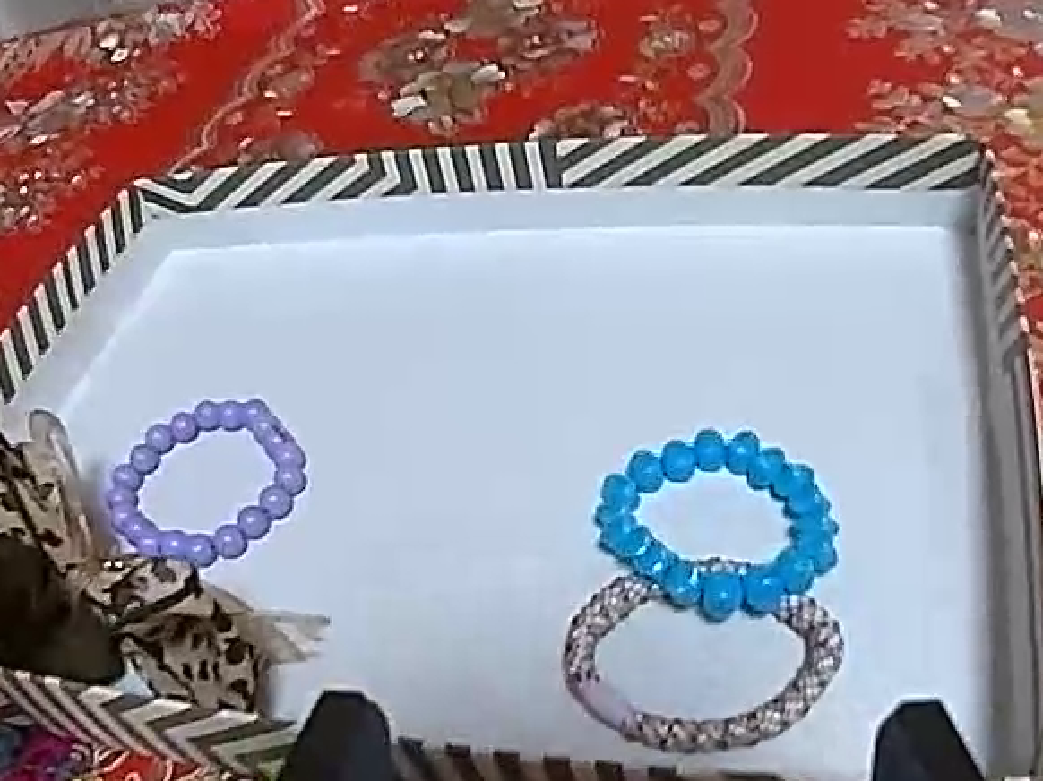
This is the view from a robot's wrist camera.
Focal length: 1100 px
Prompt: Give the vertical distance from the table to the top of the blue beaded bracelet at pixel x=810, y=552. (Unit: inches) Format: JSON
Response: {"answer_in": 0.6}

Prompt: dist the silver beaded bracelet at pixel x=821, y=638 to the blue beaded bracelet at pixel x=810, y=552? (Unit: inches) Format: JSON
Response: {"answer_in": 0.9}

